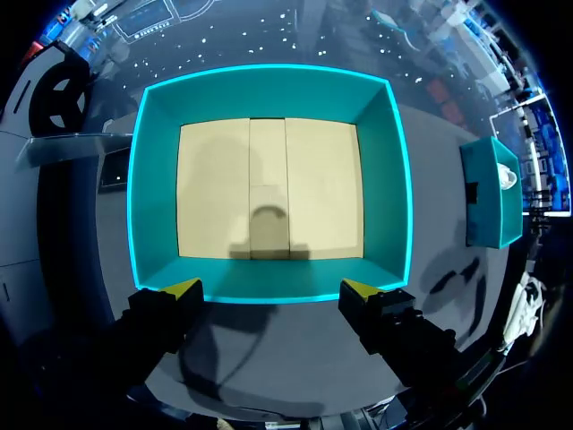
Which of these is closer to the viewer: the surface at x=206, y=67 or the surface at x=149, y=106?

the surface at x=149, y=106

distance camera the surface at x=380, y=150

0.261 metres

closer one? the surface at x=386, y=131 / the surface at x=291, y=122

the surface at x=386, y=131

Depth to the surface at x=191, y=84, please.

0.206 metres

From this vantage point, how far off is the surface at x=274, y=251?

0.332 metres

